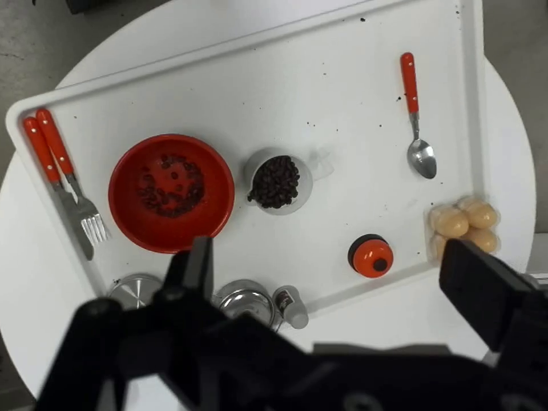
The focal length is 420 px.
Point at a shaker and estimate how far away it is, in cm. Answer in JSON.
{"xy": [291, 307], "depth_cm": 63.8}
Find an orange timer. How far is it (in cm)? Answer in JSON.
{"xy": [372, 258], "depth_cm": 65.4}
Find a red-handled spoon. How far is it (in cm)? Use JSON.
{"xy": [412, 108], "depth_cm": 62.6}
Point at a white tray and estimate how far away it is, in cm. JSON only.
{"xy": [234, 48], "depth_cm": 54.8}
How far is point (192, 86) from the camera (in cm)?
56.4
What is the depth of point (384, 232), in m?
0.689
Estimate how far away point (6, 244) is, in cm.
59.4
